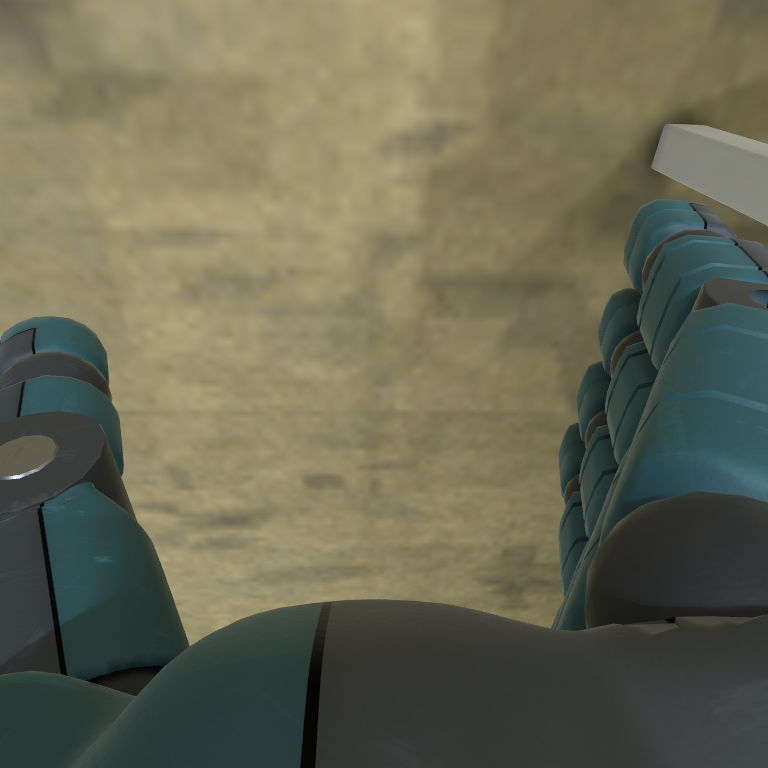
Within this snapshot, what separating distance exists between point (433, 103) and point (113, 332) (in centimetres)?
74.5

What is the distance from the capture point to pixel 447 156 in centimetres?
86.6

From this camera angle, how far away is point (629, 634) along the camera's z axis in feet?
0.14

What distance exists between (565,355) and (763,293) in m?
1.07

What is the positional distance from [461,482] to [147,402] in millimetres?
782

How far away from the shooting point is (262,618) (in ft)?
0.13

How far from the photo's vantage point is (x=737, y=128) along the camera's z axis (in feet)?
2.83

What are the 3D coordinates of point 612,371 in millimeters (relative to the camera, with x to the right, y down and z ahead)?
(67, -4, 150)

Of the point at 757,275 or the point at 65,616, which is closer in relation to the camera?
the point at 65,616

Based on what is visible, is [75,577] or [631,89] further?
[631,89]

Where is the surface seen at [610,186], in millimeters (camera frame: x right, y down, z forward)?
(403, -351, 907)

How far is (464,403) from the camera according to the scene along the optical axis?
1176mm

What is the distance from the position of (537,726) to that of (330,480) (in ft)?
4.27

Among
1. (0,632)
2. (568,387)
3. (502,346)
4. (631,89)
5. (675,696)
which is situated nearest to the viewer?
(675,696)

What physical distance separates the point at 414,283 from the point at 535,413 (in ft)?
1.47

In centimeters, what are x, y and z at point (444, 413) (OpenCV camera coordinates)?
(14.1, 6.9, 119.0)

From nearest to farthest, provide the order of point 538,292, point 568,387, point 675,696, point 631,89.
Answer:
point 675,696 → point 631,89 → point 538,292 → point 568,387

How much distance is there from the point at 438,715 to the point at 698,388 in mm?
56

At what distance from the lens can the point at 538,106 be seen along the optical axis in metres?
0.83

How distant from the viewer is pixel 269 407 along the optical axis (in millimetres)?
1158

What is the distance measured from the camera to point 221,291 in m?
0.99

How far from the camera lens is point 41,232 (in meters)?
0.91

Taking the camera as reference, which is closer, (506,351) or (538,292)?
(538,292)
